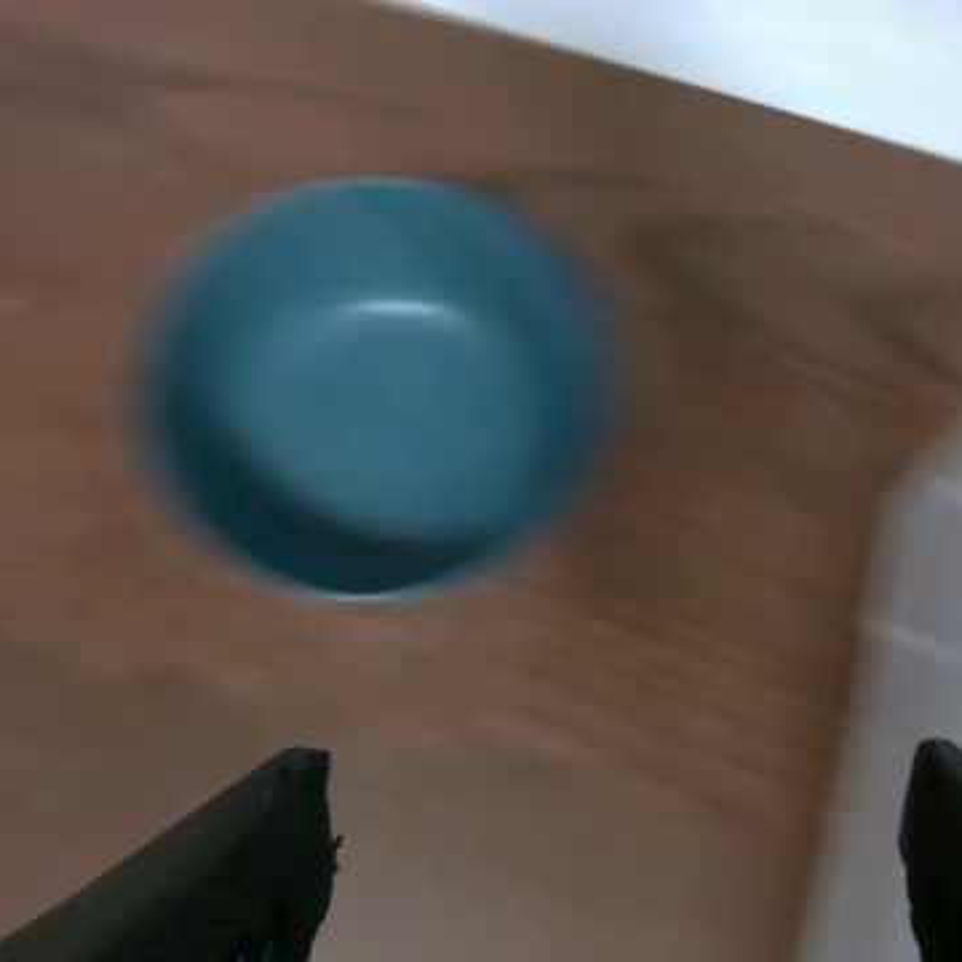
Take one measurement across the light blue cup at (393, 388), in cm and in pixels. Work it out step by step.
Real size ≈ 16.8 cm
Edge pixels: (145, 388), (610, 388)
Size in pixels = 610 - 145 = 465 px
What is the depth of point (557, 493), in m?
0.350
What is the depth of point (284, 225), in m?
0.337
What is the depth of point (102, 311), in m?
0.377
